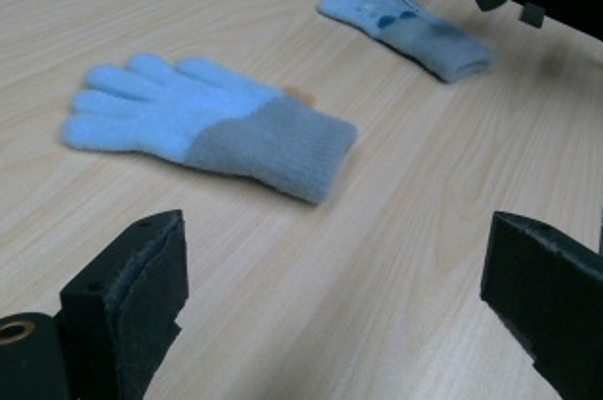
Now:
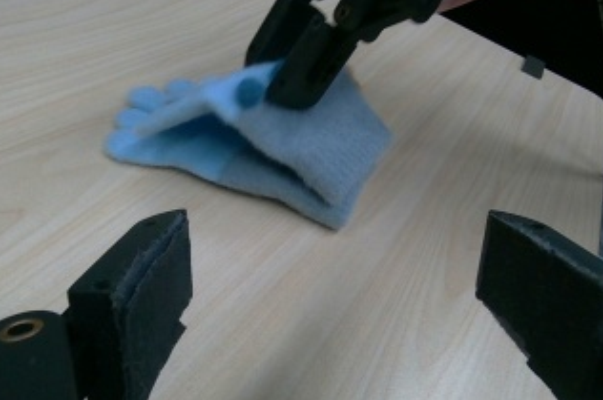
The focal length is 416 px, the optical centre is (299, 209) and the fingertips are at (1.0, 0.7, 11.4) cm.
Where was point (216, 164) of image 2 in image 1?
[182, 144]
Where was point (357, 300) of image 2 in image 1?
[340, 282]
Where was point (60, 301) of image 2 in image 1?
[17, 305]
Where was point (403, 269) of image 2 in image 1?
[389, 245]
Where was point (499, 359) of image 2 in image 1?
[493, 336]
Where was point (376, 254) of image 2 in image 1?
[360, 231]
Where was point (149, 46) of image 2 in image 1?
[109, 20]
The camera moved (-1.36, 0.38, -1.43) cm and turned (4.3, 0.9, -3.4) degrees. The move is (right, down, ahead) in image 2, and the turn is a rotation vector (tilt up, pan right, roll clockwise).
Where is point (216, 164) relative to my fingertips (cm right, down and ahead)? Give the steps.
In image 1: (182, 144)
Lens distortion: small
Without the rotation = (182, 144) rotated by (-4.3, -0.9, 3.4) degrees = (179, 168)
Disparity in x = 179 - 216 = -37 px
Pixels from centre = 179 - 299 = -120 px
Depth = (focal length * move right - pixels from centre * move ahead) / disparity = (416 * (-1.36) - (-120) * (-1.43)) / (-37) = (-565.76 - 171.6) / (-37) = -737.36 / (-37) = 19.9 cm
Right of the camera = (x - centre x) * depth / focal length = (216 - 299) * 19.9 / 416 = -4.0 cm
Down from the camera = (y - centre y) * depth / focal length = (164 - 209) * 19.9 / 416 = -2.2 cm
Offset = (right, down, depth) - fingertips = (-4.0, -2.2, 19.9) - (1.0, 0.7, 11.4) = (-5.0, -2.9, 8.5) cm
Between the fingers? no
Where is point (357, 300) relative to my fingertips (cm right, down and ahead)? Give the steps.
In image 1: (340, 282)
Lens distortion: small
Without the rotation = (340, 282) rotated by (-4.3, -0.9, 3.4) degrees = (329, 317)
Disparity in x = 329 - 357 = -28 px
Pixels from centre = 329 - 299 = 30 px
Depth = (focal length * move right - pixels from centre * move ahead) / disparity = (416 * (-1.36) - 30 * (-1.43)) / (-28) = (-565.76 - (-42.9)) / (-28) = -522.86 / (-28) = 18.7 cm
Right of the camera = (x - centre x) * depth / focal length = (357 - 299) * 18.7 / 416 = 2.6 cm
Down from the camera = (y - centre y) * depth / focal length = (300 - 209) * 18.7 / 416 = 4.1 cm
Offset = (right, down, depth) - fingertips = (2.6, 4.1, 18.7) - (1.0, 0.7, 11.4) = (1.6, 3.4, 7.3) cm
Between the fingers? no
